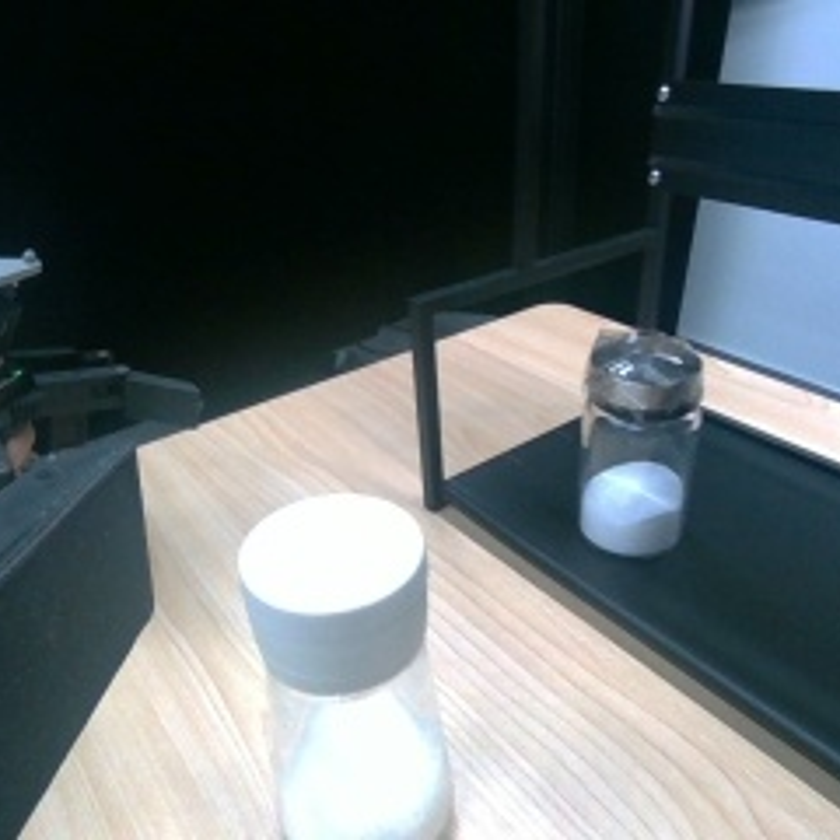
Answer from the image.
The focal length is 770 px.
Input: Does the jar at (645, 372) fit in 0.11 m of space side to side? (Y/N)
Output: Y
Input: Give the true size of the jar at (645, 372) along its longest axis. (Unit: meters) No need to be exact.
Output: 0.13 m
Input: Distance of the jar at (645, 372) from the lens in meters? No need to be exact.
Output: 0.39 m
